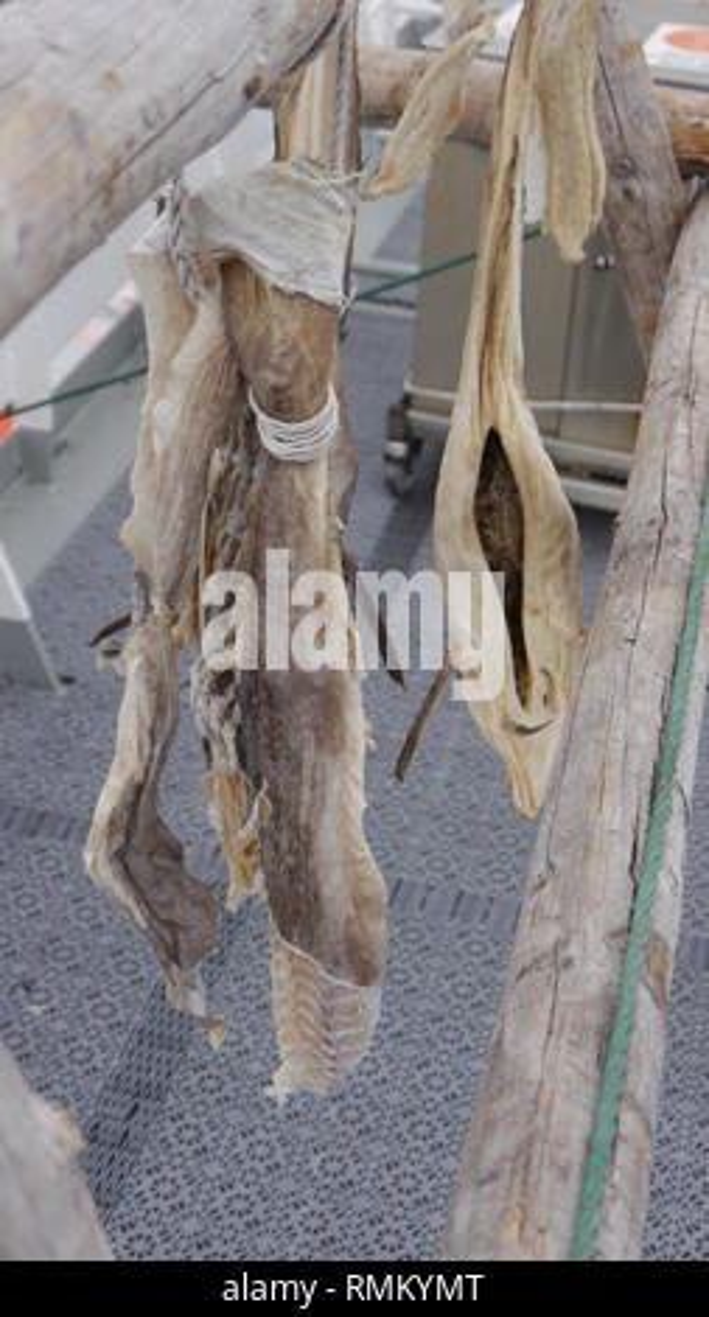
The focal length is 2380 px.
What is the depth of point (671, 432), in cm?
202.1
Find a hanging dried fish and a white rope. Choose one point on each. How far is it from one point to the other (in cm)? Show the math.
Hanging dried fish: pixel (304, 701), depth ≈ 160.6 cm
White rope: pixel (298, 432), depth ≈ 154.1 cm
Gap in the image plane ≈ 17.6 cm
Depth gap = 160.6 - 154.1 = 6.5 cm
Straight-line distance = sqrt(gap in the image plane^2 + depth gap^2) = sqrt(17.6^2 + 6.5^2) = 18.8 cm
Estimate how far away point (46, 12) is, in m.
1.233
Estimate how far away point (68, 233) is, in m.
1.191
